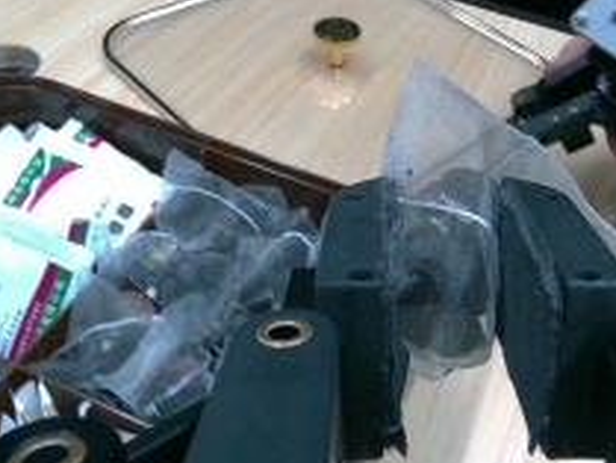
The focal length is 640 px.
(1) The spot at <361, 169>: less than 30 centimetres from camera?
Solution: no
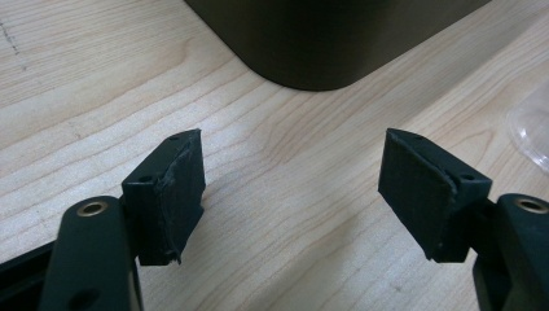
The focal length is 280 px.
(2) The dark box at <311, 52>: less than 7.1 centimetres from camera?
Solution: no
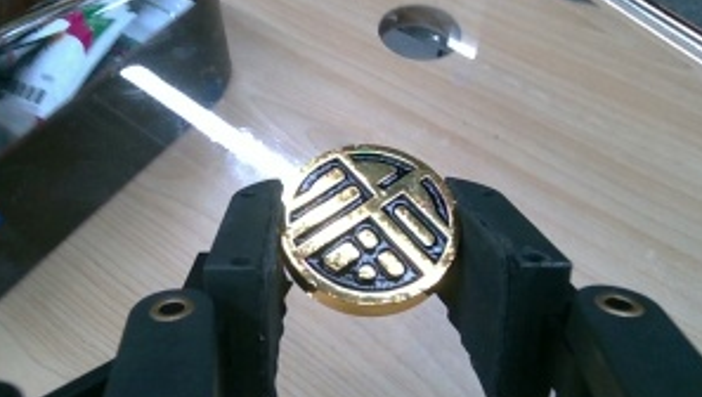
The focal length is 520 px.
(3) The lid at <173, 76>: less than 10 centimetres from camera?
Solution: no
